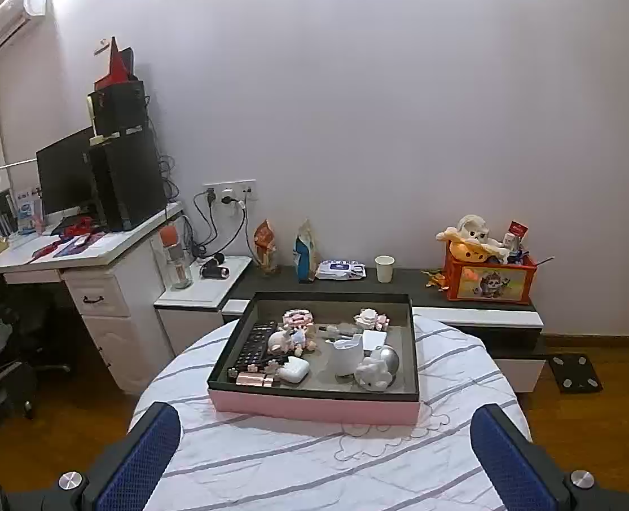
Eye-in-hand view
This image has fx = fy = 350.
> how far away is the tray at (312,407) from the camera in this shot
0.41 m
> Kindly provide the distance between the tray at (312,407) and pixel (324,136).
1.09 m
> Along the camera's viewing axis, how much farther is pixel (207,140) than pixel (346,347)?
0.89 m
> Could you work out the distance between pixel (219,215) and pixel (565,423)?
1.72 m
